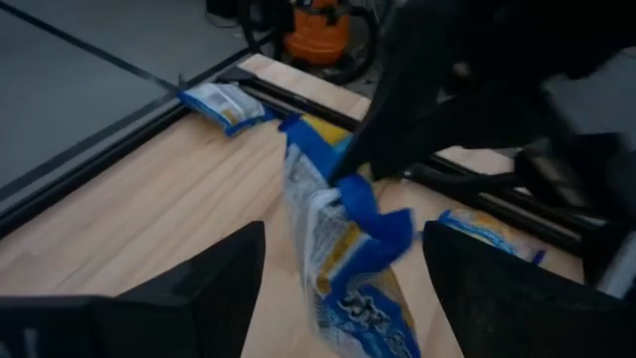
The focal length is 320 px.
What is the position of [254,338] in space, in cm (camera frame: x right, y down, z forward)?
(-7.5, 18.1, 37.0)

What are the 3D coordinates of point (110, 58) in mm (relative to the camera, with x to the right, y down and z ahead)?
(-1453, -859, 2210)

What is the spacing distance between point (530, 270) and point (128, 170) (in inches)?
21.77

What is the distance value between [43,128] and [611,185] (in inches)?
88.58

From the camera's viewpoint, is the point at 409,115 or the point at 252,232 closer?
the point at 252,232

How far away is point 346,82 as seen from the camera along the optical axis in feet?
7.766

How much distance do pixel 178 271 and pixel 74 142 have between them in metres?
2.040

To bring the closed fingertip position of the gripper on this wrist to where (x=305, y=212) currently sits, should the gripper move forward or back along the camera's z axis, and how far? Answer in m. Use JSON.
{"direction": "forward", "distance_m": 0.032}

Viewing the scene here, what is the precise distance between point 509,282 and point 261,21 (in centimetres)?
277.2

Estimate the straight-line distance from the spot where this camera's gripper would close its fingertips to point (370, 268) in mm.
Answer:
28

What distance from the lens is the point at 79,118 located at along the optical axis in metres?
1.783

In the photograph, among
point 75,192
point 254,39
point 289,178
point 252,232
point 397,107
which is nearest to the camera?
point 252,232

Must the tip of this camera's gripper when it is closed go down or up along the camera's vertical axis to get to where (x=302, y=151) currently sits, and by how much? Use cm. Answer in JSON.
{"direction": "up", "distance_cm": 3.4}

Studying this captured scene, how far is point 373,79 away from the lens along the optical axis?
2491 millimetres

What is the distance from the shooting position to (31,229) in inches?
16.27

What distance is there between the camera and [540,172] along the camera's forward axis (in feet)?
0.526

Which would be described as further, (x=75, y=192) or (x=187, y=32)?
(x=187, y=32)

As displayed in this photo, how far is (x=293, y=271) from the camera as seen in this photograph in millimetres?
431

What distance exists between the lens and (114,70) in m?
2.125

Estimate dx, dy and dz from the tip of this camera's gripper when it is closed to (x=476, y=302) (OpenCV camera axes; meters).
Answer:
(0.028, 0.010, -0.032)

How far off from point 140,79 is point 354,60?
152.5cm

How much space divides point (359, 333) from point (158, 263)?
34.8 cm

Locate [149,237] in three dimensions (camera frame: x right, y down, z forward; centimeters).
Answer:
(-23.0, 7.5, 43.2)

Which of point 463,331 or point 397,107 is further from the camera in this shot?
point 397,107

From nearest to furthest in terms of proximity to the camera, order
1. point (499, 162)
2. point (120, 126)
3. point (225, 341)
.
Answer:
point (225, 341), point (499, 162), point (120, 126)

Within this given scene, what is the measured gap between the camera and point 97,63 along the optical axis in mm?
2146

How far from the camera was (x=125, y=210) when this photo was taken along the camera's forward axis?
0.454m
